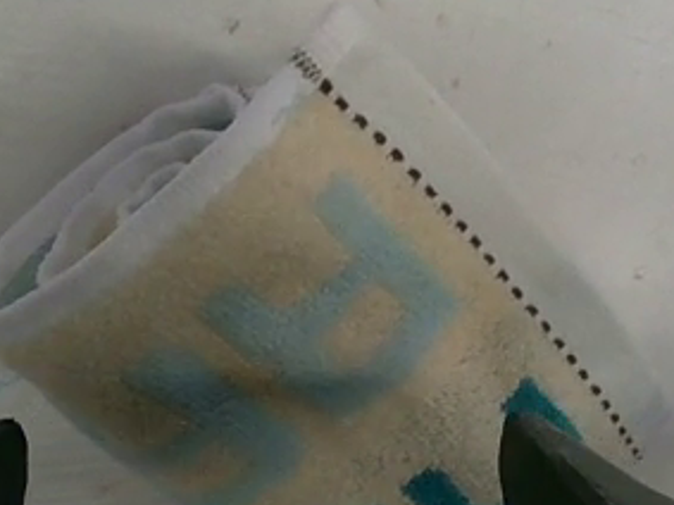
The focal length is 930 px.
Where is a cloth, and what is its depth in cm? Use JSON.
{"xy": [291, 298], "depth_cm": 15.8}
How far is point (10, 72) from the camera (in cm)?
17.8
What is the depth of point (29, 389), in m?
0.200
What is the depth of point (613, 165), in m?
0.261
